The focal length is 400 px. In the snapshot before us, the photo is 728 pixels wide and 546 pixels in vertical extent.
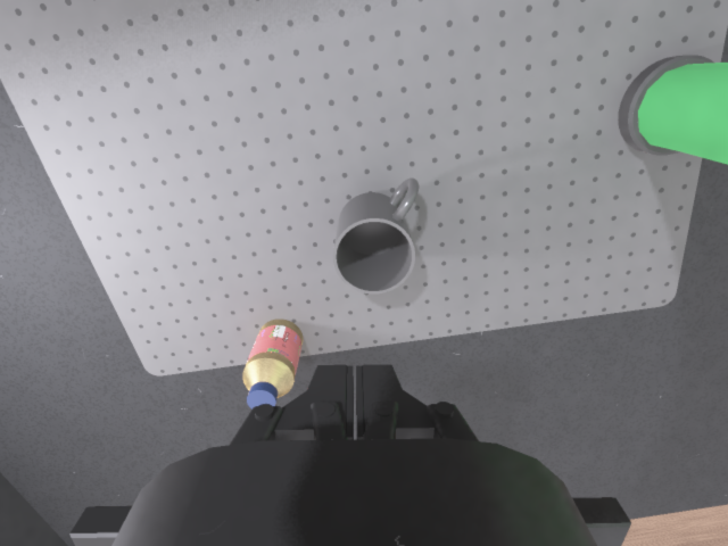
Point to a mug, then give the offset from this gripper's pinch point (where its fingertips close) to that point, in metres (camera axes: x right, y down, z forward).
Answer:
(375, 243), offset (0.017, -0.065, 0.339)

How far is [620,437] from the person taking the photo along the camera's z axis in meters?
0.601

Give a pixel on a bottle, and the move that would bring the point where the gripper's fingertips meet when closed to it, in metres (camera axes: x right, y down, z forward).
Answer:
(272, 362), offset (-0.096, 0.065, 0.313)

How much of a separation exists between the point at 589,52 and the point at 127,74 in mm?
444

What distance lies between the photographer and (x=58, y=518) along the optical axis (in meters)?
0.674

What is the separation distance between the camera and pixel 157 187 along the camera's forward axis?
1.429 ft

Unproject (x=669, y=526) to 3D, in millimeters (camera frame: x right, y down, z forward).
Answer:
(1295, 1073, 1703)

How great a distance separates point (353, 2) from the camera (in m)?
0.365

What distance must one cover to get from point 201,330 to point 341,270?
0.783 ft

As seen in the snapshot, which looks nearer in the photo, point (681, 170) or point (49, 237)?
point (681, 170)

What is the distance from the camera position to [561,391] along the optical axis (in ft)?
1.846

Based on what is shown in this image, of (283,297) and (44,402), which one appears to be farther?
(44,402)

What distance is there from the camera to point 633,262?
47.7cm

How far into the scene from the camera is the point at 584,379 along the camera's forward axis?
1.815ft

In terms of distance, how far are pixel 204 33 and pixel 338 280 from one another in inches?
11.15

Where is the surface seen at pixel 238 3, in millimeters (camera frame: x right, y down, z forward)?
(-114, -244, 365)

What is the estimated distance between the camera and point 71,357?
53.3 centimetres

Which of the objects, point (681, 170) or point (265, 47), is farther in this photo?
point (681, 170)

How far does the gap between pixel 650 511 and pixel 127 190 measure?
36.11 inches
